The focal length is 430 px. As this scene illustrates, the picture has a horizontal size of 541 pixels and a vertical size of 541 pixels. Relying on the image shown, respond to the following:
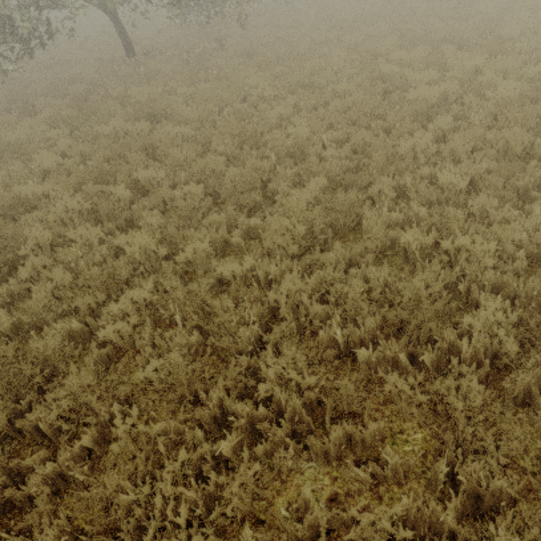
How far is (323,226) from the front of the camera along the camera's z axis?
558cm

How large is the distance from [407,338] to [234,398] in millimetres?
1626

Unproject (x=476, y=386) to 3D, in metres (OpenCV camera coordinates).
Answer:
(1.55, 0.85, 3.22)

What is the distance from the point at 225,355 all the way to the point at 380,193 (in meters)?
3.20

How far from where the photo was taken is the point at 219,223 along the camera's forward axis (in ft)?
20.5

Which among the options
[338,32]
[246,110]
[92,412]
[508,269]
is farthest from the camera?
[338,32]

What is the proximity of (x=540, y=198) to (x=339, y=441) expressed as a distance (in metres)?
4.34

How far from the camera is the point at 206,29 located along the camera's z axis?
20660 mm

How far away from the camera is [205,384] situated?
4247mm

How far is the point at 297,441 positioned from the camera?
3.73m

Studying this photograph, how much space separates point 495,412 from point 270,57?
12.1m

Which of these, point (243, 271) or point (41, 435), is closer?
point (41, 435)

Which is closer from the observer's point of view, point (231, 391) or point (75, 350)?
point (231, 391)

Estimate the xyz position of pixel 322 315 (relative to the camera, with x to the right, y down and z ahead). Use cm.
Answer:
(55, 45, 443)

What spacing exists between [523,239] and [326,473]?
3.12 m

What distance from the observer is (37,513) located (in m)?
3.34

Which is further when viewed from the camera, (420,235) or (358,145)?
(358,145)

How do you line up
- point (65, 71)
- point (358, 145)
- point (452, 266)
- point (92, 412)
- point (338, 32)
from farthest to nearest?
point (65, 71) > point (338, 32) > point (358, 145) > point (452, 266) > point (92, 412)

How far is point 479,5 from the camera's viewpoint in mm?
13978

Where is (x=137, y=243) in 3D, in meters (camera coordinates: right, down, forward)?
(-1.70, -0.37, 5.56)

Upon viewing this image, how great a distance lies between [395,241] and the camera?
5329 mm

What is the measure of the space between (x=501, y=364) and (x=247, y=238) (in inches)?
140

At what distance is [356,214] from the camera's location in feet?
20.4
